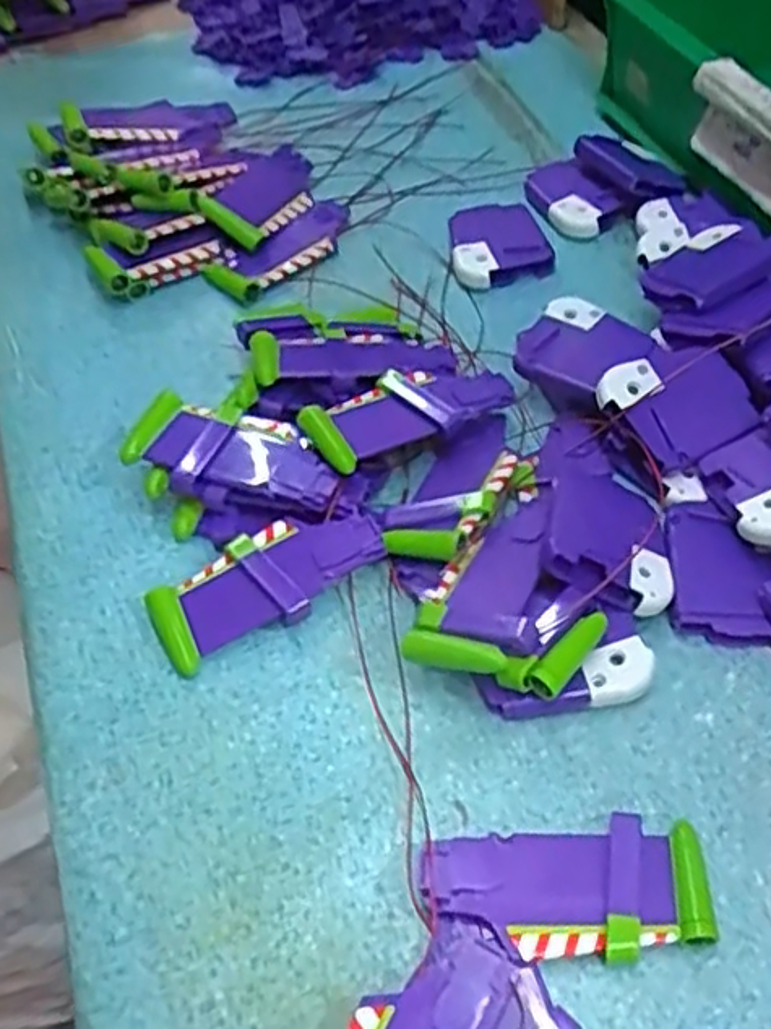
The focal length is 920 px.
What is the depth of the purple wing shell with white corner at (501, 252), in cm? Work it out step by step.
Edge pixels: (450, 249), (553, 249)
Actual span: about 5.6 cm
Span in the image = 553 - 450 = 103 px
Distance = focal length * actual span / span in the image = 920 * 5.6 / 103 = 50.0 cm
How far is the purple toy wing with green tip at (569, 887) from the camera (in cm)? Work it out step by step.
Edge pixels: (429, 915), (706, 872)
Actual span: about 8.8 cm
Span in the image = sqrt((706 - 429)^2 + (915 - 872)^2) = 280 px
Distance = focal length * actual span / span in the image = 920 * 8.8 / 280 = 28.9 cm
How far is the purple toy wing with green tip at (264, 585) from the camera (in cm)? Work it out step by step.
Edge pixels: (157, 639), (372, 519)
Actual span: about 9.6 cm
Span in the image = sqrt((372 - 157)^2 + (639 - 519)^2) = 246 px
Distance = focal length * actual span / span in the image = 920 * 9.6 / 246 = 35.9 cm
